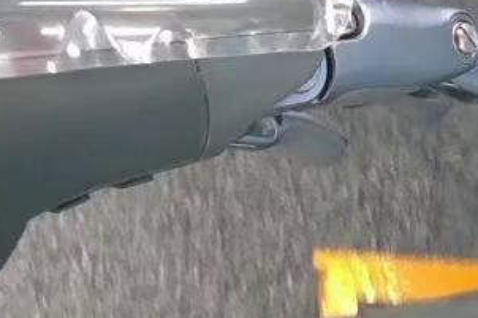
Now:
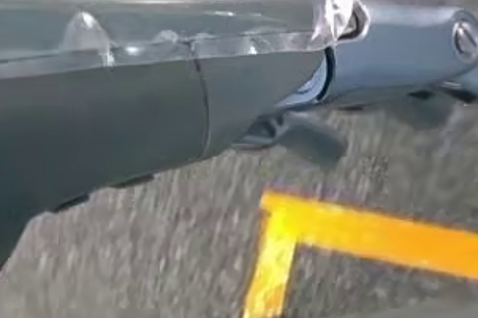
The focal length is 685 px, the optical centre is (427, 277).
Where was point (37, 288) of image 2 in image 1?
out of view
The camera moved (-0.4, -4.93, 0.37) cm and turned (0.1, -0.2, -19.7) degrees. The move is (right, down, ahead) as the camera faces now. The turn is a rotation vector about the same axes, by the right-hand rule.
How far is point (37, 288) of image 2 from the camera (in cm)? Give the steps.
Match in image 1: out of view, so can't triangulate
Depth ≈ 35.5 cm
